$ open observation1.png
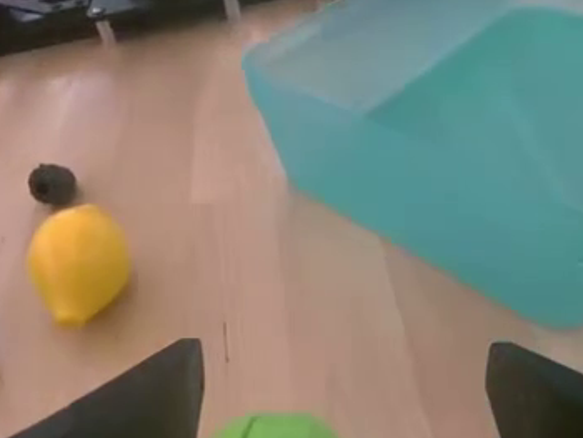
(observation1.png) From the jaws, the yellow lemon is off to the left as seen in the photo.
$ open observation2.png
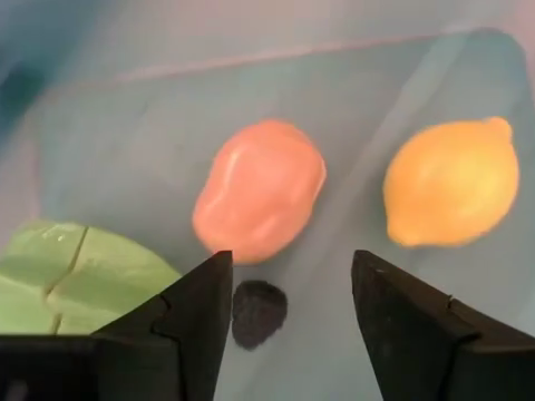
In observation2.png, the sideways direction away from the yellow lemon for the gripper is left.
